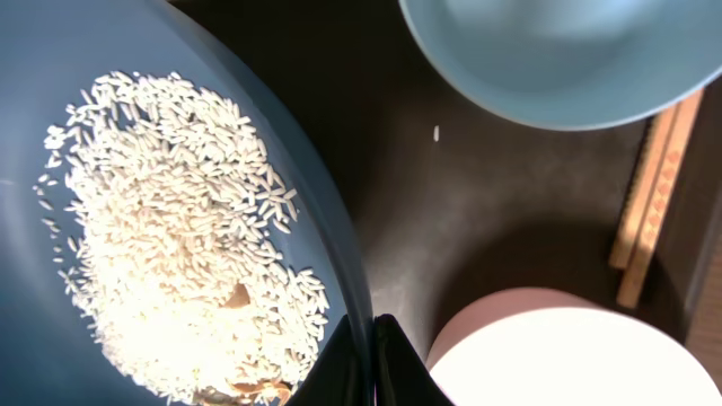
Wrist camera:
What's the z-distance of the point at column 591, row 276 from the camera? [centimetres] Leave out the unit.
17.5
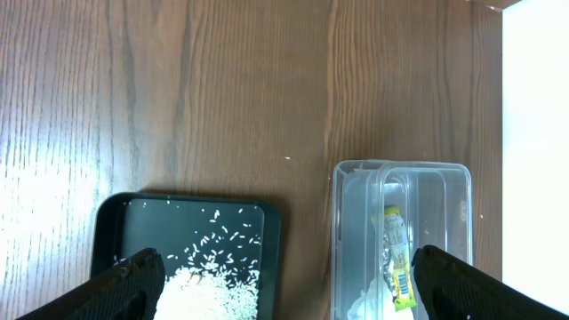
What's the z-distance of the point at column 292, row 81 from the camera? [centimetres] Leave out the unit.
39.1
